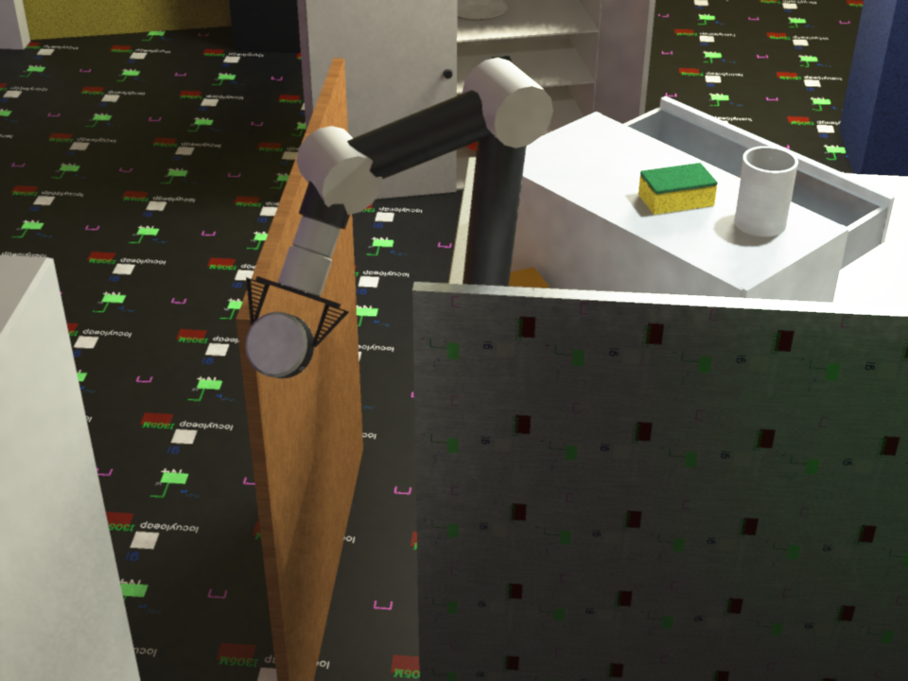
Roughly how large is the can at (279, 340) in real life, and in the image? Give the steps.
Physical size ≈ 8.4 cm
Opposite edges: (279, 312), (279, 377)
Apparent size = 377 − 312 = 65 px
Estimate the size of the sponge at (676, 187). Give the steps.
Physical size ≈ 11.4 cm
Opposite edges: (638, 193), (717, 182)
Apparent size = √((717 − 638)² + (193 − 182)²) = 80 px
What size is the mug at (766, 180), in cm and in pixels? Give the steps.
Physical size ≈ 13.0 cm
Opposite edges: (757, 236), (772, 146)
Apparent size = √((772 − 757)² + (236 − 146)²) = 91 px
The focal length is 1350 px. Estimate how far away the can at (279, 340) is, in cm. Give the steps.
Distance from the camera = focal length × physical size / apparent size = 1350 × 8.4 / 65 = 174.5 cm
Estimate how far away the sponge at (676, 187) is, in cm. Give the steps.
Distance from the camera = focal length × physical size / apparent size = 1350 × 11.4 / 80 = 192.4 cm
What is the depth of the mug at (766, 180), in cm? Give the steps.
Distance from the camera = focal length × physical size / apparent size = 1350 × 13.0 / 91 = 192.9 cm
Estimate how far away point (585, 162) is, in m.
2.086
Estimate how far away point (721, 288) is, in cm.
183.2
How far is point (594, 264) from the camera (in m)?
2.010
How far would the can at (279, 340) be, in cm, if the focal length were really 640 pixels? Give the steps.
Distance from the camera = focal length × physical size / apparent size = 640 × 8.4 / 65 = 82.7 cm
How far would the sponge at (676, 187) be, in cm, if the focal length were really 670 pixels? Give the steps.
Distance from the camera = focal length × physical size / apparent size = 670 × 11.4 / 80 = 95.5 cm
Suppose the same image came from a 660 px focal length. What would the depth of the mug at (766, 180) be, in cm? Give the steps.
Distance from the camera = focal length × physical size / apparent size = 660 × 13.0 / 91 = 94.3 cm
